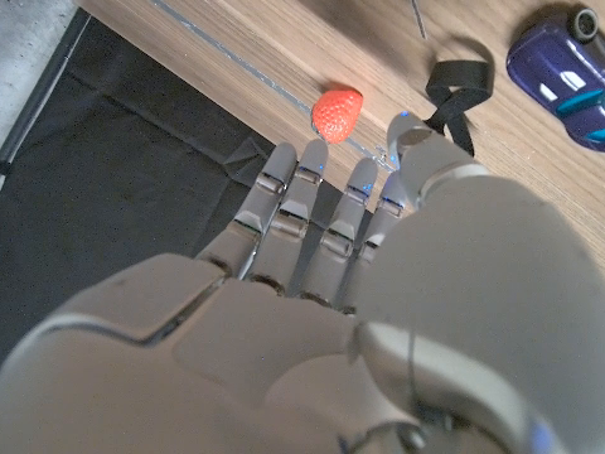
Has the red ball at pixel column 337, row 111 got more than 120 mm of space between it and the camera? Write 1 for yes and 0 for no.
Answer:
1
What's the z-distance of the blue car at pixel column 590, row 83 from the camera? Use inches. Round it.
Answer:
approximately 4 in
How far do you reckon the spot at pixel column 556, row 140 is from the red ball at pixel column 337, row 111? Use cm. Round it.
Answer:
approximately 15 cm
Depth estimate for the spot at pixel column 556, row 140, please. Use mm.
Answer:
approximately 149 mm
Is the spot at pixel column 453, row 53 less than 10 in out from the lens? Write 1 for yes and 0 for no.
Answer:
1
